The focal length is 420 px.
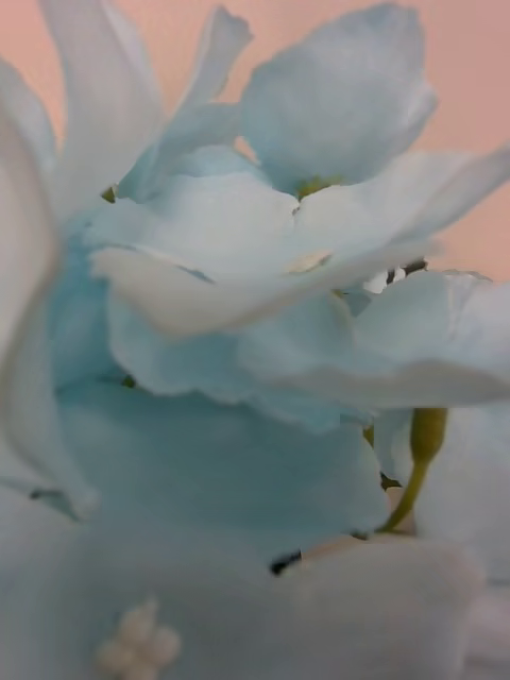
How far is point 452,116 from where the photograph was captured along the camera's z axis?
16.7 centimetres

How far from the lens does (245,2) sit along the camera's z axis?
0.155 m

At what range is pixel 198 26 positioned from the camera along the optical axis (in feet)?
0.504

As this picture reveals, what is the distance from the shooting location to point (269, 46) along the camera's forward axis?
0.157m

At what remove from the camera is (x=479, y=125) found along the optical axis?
0.169 meters

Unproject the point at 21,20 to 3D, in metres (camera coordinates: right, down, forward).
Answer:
(-0.082, -0.114, 0.146)

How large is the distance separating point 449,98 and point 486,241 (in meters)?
0.060

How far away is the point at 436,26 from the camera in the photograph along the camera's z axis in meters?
0.164

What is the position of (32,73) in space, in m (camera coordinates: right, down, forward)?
(-0.079, -0.096, 0.148)

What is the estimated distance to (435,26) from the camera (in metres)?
0.164

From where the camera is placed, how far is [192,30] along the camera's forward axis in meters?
0.154

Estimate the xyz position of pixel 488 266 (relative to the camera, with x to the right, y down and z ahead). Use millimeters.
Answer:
(100, -31, 175)

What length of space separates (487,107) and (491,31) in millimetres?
30

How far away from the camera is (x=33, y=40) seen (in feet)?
0.483
